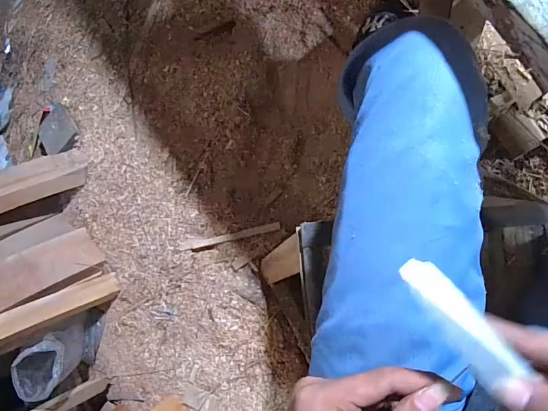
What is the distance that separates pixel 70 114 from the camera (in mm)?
1200

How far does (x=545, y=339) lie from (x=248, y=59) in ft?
3.00

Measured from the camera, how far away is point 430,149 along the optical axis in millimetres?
308

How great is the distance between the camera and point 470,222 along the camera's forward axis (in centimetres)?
31.3

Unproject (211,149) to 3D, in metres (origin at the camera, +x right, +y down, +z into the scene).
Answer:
(-0.150, -0.134, 0.963)

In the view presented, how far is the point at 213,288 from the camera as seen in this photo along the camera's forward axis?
901 mm

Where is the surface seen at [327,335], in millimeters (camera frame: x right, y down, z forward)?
(44, 111, 339)

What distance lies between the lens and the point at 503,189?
0.69 metres

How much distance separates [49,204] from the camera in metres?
1.14

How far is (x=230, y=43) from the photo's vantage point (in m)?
1.00

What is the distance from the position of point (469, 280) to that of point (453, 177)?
92 millimetres

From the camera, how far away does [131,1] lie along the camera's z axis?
120.4cm

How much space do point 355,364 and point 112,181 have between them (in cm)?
92.4

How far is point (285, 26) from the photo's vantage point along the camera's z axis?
0.95 meters

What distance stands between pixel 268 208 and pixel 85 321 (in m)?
0.57

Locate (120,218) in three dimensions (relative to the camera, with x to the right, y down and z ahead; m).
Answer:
(-0.404, 0.016, 1.030)
